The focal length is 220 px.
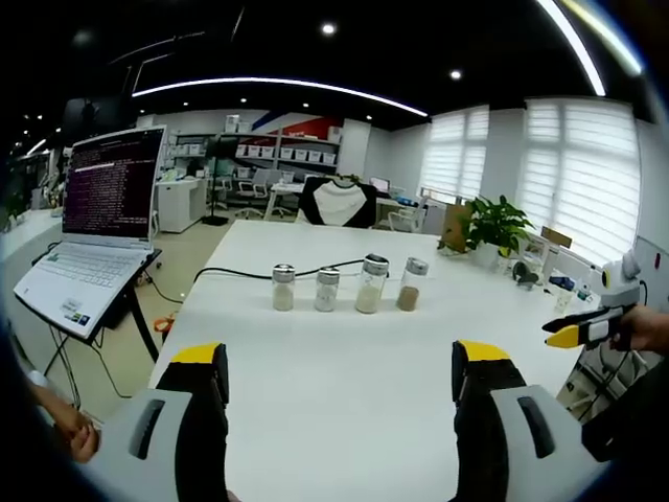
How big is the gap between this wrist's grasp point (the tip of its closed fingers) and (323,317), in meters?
0.33

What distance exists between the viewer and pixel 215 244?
257.6 cm

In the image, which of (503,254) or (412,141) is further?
(412,141)

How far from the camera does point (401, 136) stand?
474.3 cm

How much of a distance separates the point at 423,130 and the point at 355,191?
375.5 centimetres

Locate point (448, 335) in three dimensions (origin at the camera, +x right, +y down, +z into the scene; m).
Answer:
(0.239, 0.192, 0.421)

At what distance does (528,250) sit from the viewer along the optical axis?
119.1cm

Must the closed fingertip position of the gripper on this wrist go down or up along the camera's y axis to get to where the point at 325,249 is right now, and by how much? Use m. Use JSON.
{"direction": "up", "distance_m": 0.048}

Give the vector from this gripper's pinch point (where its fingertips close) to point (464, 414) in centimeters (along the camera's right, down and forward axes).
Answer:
(4.8, 1.1, -7.0)

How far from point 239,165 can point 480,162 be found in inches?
187.90

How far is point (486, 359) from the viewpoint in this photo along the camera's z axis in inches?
2.99

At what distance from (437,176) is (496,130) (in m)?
1.50

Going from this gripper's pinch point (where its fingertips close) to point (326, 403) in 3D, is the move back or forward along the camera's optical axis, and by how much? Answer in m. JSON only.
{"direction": "forward", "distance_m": 0.121}

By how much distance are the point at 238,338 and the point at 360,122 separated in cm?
542.4

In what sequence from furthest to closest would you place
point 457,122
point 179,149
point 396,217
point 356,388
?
point 179,149
point 457,122
point 396,217
point 356,388

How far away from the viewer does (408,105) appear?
3.31 m

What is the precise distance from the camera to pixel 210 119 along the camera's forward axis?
3855mm

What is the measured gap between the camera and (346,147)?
4.79 m

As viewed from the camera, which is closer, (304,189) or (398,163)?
(304,189)

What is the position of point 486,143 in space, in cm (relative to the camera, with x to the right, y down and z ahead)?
(209.2, -151.3, 240.2)

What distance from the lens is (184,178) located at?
9.503 ft

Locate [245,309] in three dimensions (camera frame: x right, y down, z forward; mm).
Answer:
(-198, 124, 410)

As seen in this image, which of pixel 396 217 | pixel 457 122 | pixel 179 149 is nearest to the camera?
pixel 396 217

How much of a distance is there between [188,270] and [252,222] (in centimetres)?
139.5

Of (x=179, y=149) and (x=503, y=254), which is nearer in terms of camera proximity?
(x=503, y=254)

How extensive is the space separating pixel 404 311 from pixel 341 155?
4.88m

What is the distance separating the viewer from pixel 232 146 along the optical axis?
298.7 centimetres
